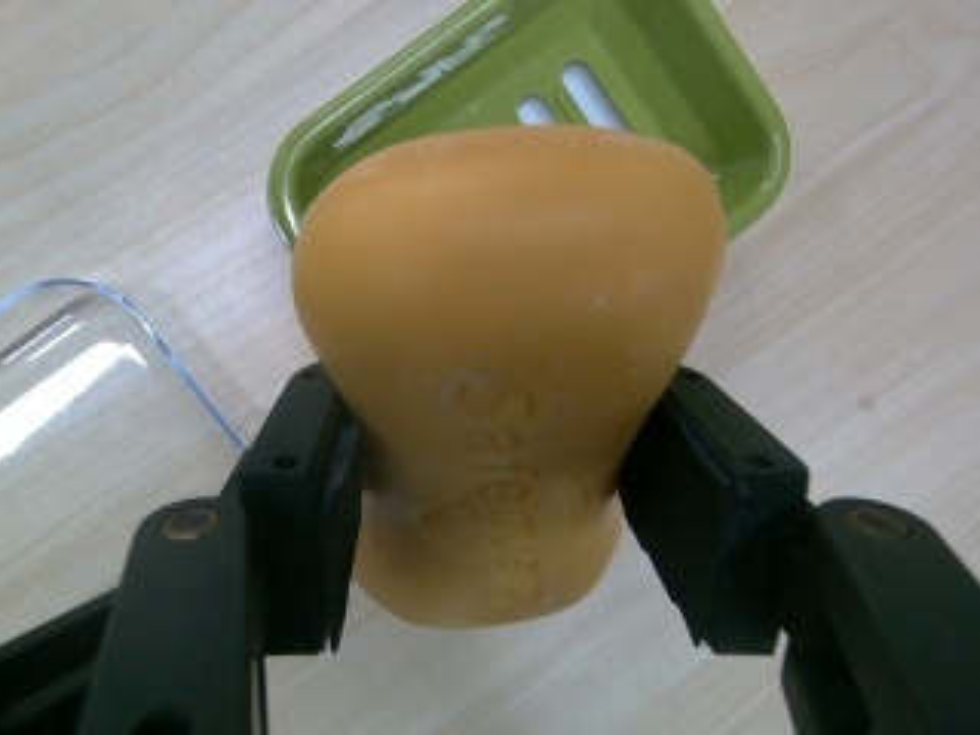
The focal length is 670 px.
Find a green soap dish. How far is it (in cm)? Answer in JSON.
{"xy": [632, 65], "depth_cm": 20.2}
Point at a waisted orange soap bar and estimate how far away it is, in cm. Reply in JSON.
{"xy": [506, 252], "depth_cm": 6.8}
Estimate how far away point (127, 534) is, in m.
0.201
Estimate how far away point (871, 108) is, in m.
0.225
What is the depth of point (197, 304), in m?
0.199
